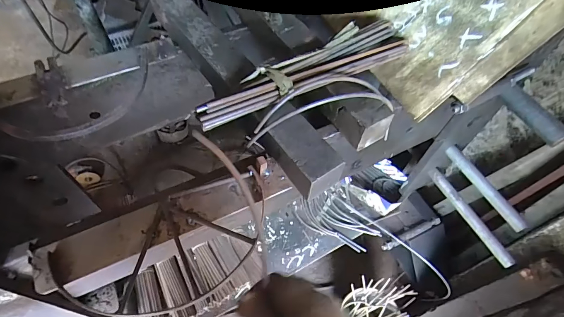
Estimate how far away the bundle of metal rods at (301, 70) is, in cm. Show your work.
Opposite edges: (195, 109), (396, 31)
Physical span ≈ 28.2 cm
Apparent span = √((396 - 195)² + (109 - 31)²) = 216 px
Focal length ≈ 330 px
Distance from the camera = focal length × physical span / apparent span = 330 × 28.2 / 216 = 43.1 cm
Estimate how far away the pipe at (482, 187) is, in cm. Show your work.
Opposite edges: (448, 146), (524, 230)
Physical span ≈ 23.6 cm
Apparent span = √((524 - 448)² + (230 - 146)²) = 113 px
Distance from the camera = focal length × physical span / apparent span = 330 × 23.6 / 113 = 68.9 cm
